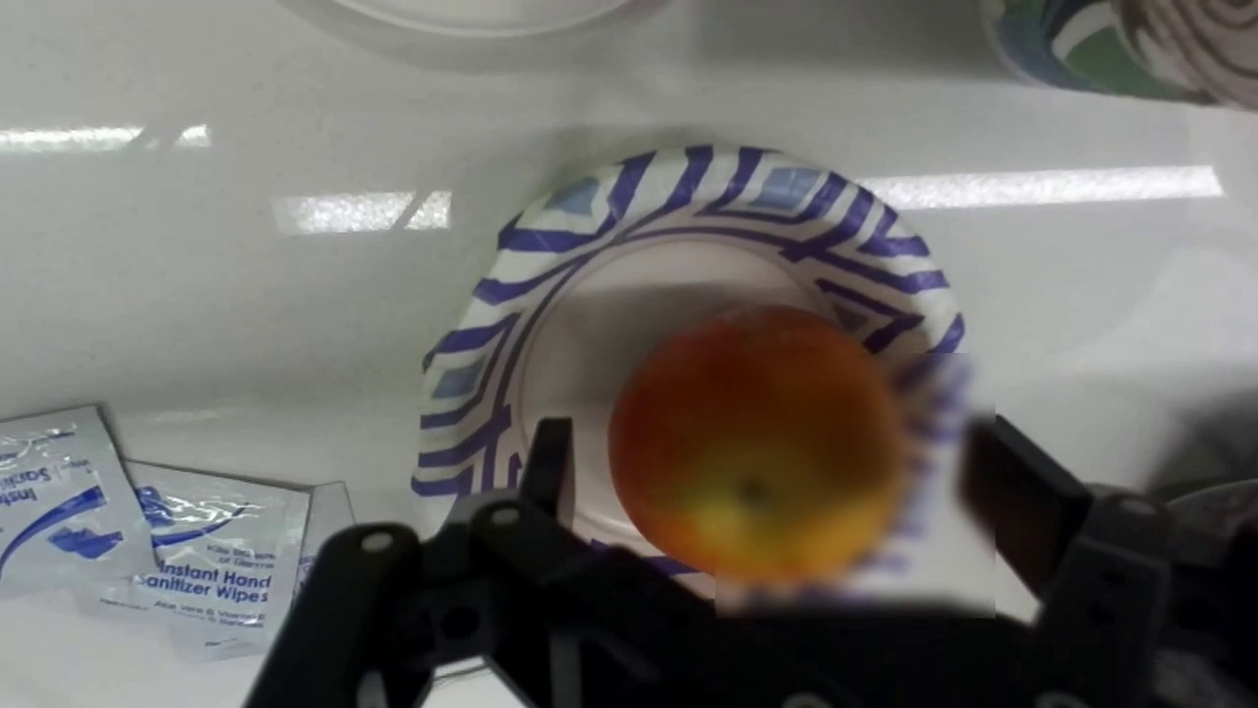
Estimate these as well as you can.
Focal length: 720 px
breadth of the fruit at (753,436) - 7 cm.
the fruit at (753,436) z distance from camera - 16 cm.
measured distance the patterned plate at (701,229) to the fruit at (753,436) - 6 cm.
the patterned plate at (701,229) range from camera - 19 cm.
